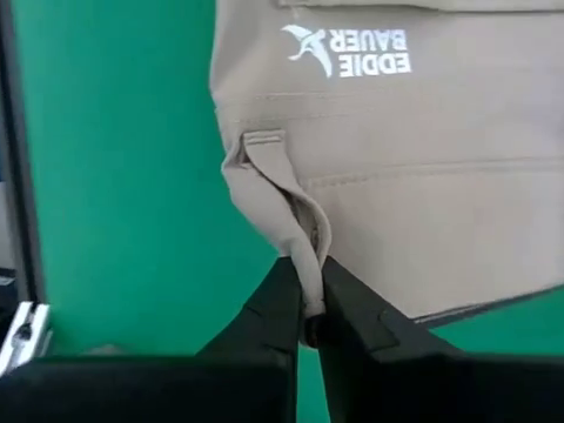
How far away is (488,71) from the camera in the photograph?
0.168 meters

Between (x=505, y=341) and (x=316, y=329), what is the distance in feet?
0.647

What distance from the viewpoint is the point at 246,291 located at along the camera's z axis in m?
0.230

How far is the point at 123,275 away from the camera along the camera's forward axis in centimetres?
23.0

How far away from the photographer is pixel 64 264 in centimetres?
23.0

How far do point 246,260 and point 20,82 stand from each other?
15.4 cm

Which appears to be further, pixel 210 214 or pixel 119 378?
pixel 210 214

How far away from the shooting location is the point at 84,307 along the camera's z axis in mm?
239

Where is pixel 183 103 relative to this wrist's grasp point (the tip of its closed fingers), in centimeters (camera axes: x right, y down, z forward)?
(-5.8, -7.4, 8.5)

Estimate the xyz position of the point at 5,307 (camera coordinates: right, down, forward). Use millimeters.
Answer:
(-285, 99, 379)

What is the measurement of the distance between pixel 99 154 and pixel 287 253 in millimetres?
152

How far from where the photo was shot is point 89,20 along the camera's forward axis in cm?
18.3

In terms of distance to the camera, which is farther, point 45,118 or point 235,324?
point 45,118

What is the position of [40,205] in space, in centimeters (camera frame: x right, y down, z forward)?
(-14.2, -0.4, 21.7)

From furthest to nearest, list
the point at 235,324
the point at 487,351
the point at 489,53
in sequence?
the point at 487,351 > the point at 489,53 > the point at 235,324

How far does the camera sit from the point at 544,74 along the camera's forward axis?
0.568 feet

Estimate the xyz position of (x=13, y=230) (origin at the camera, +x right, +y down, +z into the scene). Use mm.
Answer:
(-164, 12, 226)

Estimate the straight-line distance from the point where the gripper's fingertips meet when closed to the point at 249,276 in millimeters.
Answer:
121

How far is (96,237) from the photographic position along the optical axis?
0.728 feet

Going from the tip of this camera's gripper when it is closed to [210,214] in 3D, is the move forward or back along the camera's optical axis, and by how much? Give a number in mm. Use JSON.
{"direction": "forward", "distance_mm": 105}

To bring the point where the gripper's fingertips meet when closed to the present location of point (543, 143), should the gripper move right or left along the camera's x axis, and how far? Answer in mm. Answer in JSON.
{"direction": "right", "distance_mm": 114}

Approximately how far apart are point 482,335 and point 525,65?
0.503 ft

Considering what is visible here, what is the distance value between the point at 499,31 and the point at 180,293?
0.701ft

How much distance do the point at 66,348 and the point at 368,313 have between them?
25.6cm

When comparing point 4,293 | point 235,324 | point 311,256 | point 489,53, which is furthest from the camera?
point 4,293

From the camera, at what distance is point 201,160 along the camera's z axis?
0.204m
